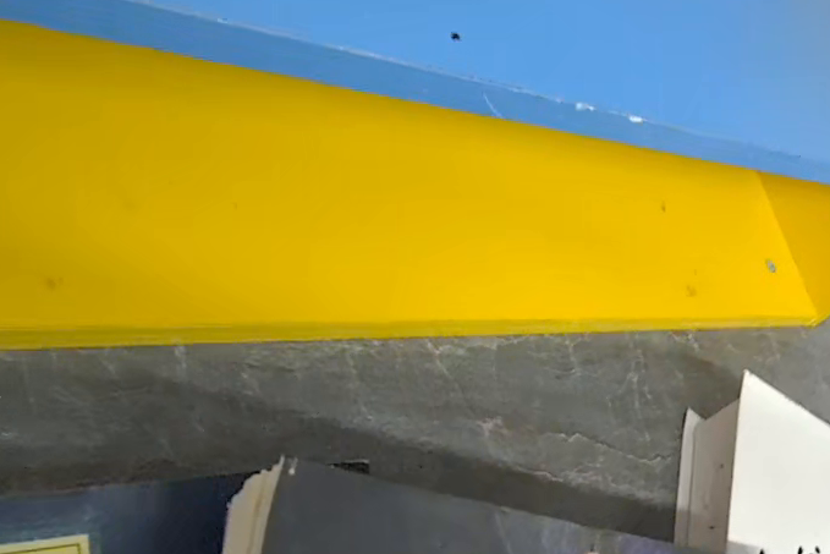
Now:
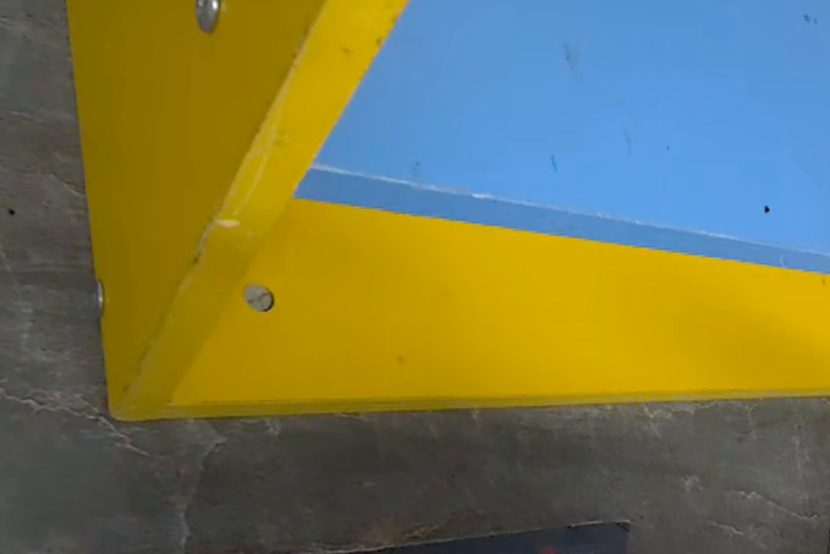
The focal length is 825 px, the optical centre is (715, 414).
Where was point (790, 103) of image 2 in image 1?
out of view
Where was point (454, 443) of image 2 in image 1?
[147, 385]
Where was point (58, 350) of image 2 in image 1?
out of view
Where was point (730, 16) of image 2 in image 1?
out of view
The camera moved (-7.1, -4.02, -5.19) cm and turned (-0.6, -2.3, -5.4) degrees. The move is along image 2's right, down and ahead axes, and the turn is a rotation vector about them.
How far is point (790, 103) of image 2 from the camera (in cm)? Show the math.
Same point in image 1: out of view, so can't triangulate
Estimated depth: about 31.6 cm
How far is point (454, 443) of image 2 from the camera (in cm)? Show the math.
Same point in image 1: (147, 385)
Lens distortion: small
With the camera's turn undone = (147, 385) rotated by (0.6, 2.3, 5.4) degrees = (200, 327)
Parallax in x = 200 - 454 = -254 px
Pixels from centre = 200 - 715 = -515 px
Depth = (focal length * move right - pixels from centre * move ahead) / parallax = (825 * (-7.1) - (-515) * (-5.19)) / (-254) = (-5857.5 - 2672.85) / (-254) = -8530.35 / (-254) = 33.6 cm
